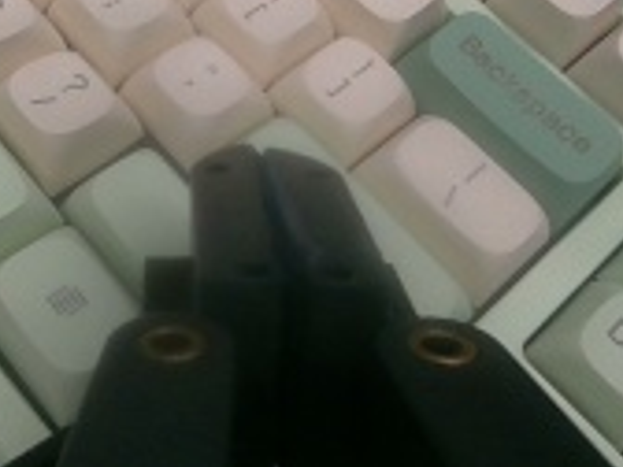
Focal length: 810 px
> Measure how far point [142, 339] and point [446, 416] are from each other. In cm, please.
2.6 centimetres.
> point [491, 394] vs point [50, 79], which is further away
Point [50, 79].
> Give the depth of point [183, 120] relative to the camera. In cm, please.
11.6 centimetres.
